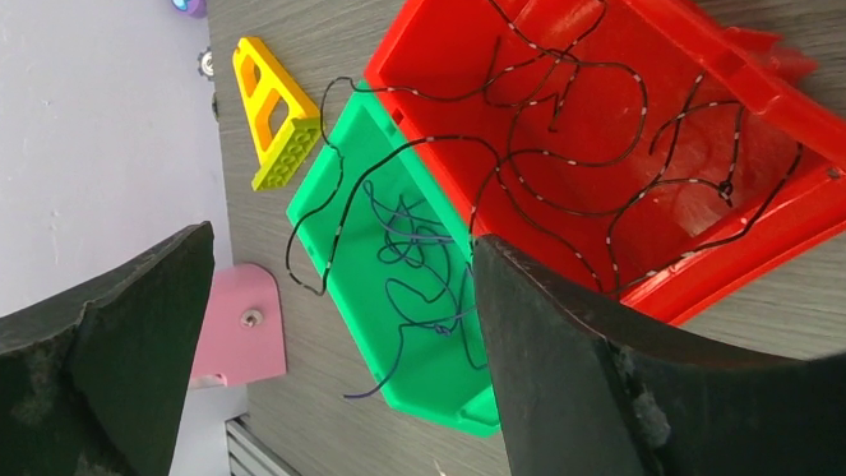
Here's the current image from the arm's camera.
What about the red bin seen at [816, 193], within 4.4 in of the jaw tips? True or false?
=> false
